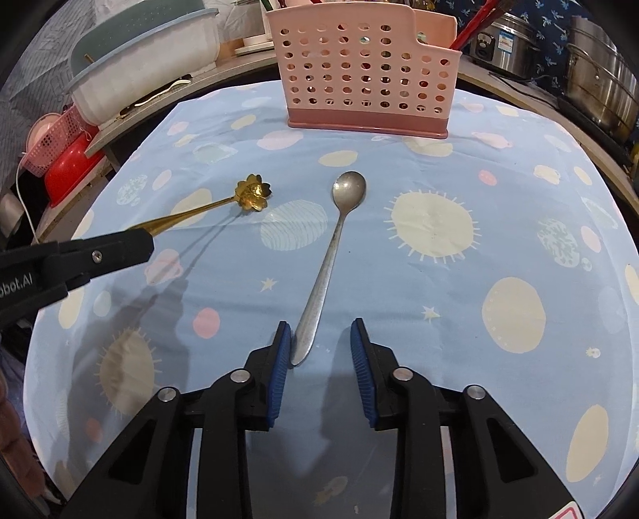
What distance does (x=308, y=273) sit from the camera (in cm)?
14.8

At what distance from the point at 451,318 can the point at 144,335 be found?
0.194m

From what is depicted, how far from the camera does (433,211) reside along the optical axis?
163 millimetres

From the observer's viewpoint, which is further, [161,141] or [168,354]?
[161,141]

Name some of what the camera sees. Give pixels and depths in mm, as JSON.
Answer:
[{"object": "silver spoon", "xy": [336, 240], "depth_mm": 159}, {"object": "tablecloth", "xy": [519, 200], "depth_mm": 160}]

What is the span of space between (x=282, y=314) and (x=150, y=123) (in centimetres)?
51.1

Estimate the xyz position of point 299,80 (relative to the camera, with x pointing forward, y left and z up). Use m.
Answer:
(0.202, 0.023, 0.196)

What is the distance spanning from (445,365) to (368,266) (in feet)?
0.236

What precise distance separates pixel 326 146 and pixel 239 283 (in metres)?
0.156

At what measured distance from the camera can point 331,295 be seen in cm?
13.8

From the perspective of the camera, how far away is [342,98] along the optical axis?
0.210 metres

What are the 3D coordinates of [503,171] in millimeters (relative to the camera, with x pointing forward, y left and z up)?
(181, -179, 96)

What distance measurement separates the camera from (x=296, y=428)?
100 mm

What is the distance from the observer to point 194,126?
0.296 metres

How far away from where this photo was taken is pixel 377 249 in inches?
5.94

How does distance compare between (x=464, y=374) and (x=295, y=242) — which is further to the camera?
(x=295, y=242)

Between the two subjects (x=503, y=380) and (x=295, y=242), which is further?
(x=295, y=242)

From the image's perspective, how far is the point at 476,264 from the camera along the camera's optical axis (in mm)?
136
